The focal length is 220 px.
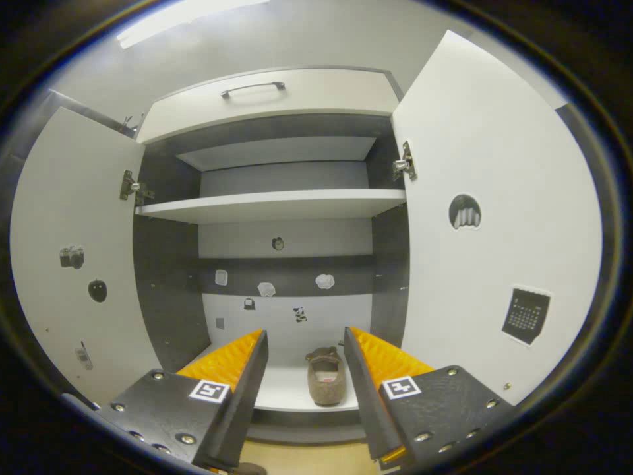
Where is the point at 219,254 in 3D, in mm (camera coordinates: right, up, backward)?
(-271, -53, -549)

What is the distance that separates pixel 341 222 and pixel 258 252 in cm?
24.3

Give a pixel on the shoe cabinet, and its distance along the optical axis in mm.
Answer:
[276,92], 282 mm

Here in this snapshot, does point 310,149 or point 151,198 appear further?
point 310,149

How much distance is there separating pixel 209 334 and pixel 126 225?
0.458 m

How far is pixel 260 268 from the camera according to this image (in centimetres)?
55.6

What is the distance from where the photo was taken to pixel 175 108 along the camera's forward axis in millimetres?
277

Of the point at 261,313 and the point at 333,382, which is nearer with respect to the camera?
the point at 333,382

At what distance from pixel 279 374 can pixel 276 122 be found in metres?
0.618

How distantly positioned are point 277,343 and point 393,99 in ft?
2.384

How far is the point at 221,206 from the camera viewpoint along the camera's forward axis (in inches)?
12.58

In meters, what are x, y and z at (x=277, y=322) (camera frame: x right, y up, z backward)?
(-0.108, -0.273, -0.549)

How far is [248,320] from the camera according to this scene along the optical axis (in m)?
0.548

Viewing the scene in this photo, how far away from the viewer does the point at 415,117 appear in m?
0.216

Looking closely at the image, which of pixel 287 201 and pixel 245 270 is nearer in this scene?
pixel 287 201

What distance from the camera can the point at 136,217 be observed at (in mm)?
294

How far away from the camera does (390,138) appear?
340 millimetres

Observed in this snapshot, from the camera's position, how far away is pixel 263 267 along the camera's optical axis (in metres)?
0.557
